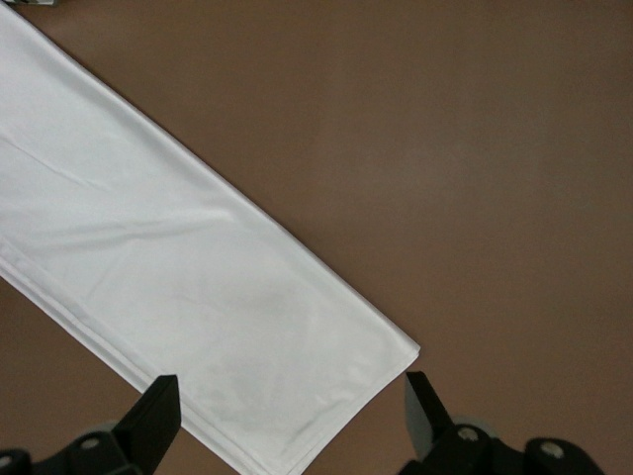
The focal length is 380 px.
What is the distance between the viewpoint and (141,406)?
0.122 m

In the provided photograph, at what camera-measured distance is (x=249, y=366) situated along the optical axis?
0.505m

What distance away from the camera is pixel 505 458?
10.0cm

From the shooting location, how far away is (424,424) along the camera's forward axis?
12.1cm

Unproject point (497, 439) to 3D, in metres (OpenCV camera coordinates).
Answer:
(0.050, 0.056, 0.106)

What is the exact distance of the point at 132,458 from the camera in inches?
4.30

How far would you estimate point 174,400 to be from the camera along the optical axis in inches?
5.66

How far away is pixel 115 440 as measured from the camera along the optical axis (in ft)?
0.343

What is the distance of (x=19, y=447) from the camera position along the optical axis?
1.752 ft

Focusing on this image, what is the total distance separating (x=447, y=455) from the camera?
0.308ft
